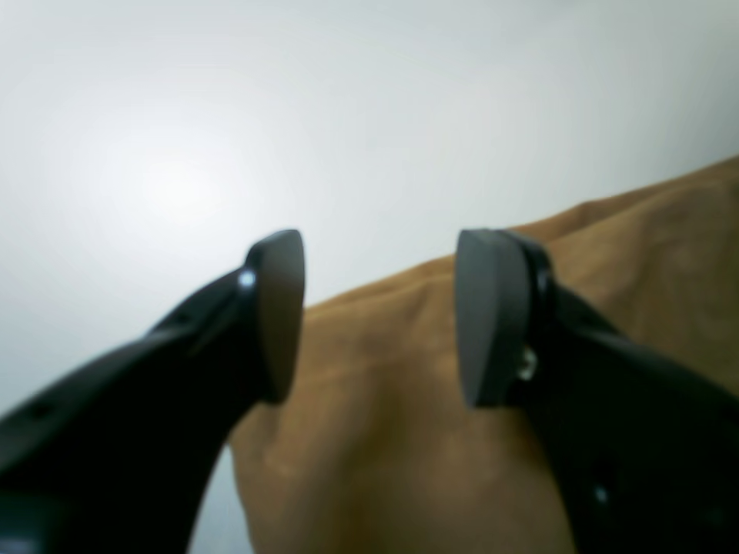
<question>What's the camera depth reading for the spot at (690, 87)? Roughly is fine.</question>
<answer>Approximately 20 cm</answer>
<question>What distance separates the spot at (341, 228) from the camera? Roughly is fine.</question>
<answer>Approximately 18 cm</answer>
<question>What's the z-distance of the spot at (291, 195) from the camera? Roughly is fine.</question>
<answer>Approximately 18 cm</answer>
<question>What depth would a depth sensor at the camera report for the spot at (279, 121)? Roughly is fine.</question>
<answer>Approximately 19 cm</answer>
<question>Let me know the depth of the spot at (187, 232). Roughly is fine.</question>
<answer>Approximately 18 cm</answer>
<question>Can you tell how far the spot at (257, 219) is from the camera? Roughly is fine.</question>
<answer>Approximately 18 cm</answer>
